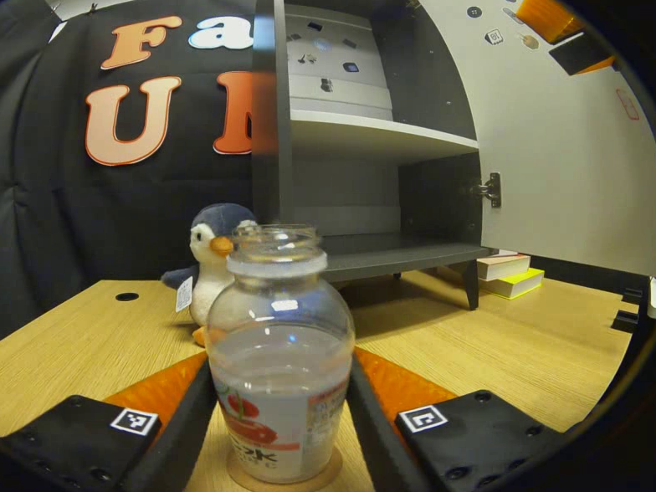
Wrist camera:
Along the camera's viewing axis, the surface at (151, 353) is 0.276 m out.
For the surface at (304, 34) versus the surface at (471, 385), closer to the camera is the surface at (471, 385).
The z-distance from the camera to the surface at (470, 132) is 0.394 m.
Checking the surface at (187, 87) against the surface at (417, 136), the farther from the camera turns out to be the surface at (187, 87).
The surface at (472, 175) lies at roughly 0.410 m from the camera.
